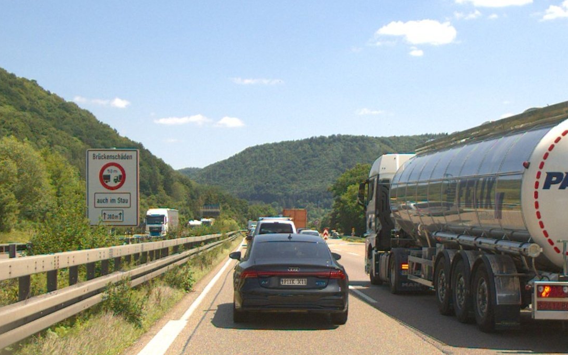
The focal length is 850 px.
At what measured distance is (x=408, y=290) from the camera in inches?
778

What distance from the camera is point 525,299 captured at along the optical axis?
12085mm

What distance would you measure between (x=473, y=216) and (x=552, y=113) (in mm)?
3119

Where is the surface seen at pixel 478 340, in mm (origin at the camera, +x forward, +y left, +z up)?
(11897, -2753, -2200)

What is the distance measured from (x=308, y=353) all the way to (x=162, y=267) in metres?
10.7

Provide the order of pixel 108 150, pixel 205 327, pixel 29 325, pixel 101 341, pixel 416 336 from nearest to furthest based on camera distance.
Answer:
pixel 29 325 < pixel 101 341 < pixel 416 336 < pixel 205 327 < pixel 108 150

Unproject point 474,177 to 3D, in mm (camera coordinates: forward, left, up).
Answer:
(14267, -3217, 4)

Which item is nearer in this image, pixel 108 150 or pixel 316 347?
pixel 316 347

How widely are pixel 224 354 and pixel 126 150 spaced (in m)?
13.4

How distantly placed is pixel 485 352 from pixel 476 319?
312 cm

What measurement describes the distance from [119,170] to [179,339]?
11.7 metres

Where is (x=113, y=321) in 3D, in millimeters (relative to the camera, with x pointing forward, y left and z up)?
(11323, 2301, -1844)

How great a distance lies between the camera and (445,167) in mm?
16654

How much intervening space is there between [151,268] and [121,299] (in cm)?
571

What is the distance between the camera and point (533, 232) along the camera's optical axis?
37.1 ft

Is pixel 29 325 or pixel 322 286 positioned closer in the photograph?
pixel 29 325

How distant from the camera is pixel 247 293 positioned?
12554 millimetres

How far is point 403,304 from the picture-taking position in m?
17.5

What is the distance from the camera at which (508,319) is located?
12.0 metres

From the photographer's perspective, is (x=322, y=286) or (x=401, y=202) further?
(x=401, y=202)

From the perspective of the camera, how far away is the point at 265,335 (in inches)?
477

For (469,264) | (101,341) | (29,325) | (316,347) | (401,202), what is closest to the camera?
(29,325)

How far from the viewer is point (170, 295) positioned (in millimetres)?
16896
